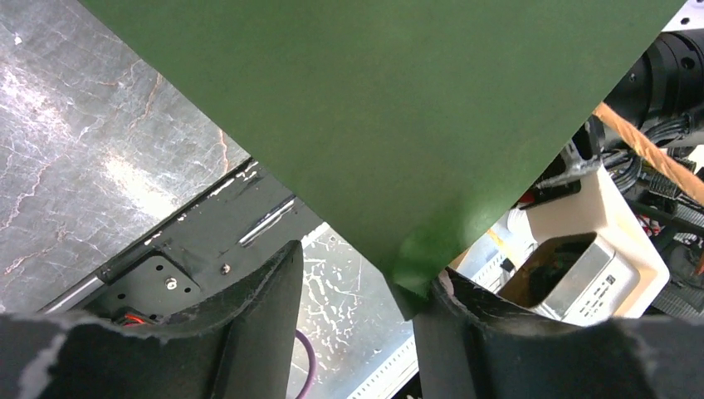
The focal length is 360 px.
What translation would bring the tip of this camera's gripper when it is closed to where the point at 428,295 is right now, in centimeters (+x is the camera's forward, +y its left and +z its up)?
(-5.0, -2.2, -0.7)

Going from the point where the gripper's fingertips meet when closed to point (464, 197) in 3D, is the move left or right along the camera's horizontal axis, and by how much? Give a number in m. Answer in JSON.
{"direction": "right", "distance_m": 0.034}

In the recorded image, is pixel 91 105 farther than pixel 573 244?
Yes

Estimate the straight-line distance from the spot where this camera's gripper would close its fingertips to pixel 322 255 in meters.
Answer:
0.311

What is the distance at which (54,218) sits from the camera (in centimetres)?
28.1

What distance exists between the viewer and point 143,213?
1.039ft

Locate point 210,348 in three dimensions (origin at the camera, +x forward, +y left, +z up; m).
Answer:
(0.054, 0.022, -0.023)

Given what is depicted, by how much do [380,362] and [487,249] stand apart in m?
0.291

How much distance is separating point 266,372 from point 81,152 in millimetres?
277

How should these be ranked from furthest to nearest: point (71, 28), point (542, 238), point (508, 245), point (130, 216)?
point (508, 245) → point (130, 216) → point (71, 28) → point (542, 238)

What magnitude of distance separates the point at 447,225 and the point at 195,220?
11.82 inches

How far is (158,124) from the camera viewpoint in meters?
0.295

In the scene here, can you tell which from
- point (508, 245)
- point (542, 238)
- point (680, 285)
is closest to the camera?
point (542, 238)

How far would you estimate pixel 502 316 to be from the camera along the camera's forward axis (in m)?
0.071

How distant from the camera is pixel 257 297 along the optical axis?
3.41 inches

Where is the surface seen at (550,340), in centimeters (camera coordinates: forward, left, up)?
(4.2, -2.3, -1.6)

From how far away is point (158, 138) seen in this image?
11.78 inches

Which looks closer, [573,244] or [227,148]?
[573,244]

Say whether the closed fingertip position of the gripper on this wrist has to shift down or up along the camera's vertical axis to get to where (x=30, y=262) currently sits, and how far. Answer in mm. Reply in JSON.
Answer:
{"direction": "down", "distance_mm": 31}

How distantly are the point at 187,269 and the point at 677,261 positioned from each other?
424.2 cm

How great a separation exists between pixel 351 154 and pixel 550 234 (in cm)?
11.4

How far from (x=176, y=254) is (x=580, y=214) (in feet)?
1.113

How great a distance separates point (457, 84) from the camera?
110 millimetres

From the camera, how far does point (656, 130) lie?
0.534 ft

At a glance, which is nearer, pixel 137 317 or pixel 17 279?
pixel 17 279

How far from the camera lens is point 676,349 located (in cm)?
3.2

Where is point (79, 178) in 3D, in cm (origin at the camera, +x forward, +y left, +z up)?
(27.9, 21.9, 1.8)
